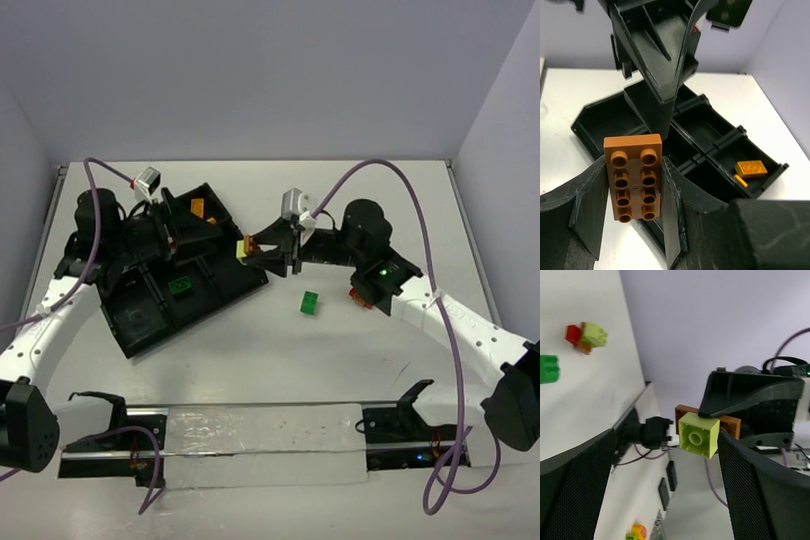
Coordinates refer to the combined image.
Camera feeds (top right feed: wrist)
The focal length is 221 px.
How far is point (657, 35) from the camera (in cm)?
17.9
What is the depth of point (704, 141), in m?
0.57
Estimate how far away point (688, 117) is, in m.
0.55
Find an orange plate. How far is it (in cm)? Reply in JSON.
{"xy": [633, 194], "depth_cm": 14.2}
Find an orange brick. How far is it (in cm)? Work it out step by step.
Position in the image: (751, 167)
Edges: (736, 170), (765, 167)
Size in pixels = sqrt((765 - 736)^2 + (170 - 167)^2) = 29 px
Physical size ≈ 7.0 cm
Depth = focal length * physical size / size in pixels = 221 * 7.0 / 29 = 53.3 cm
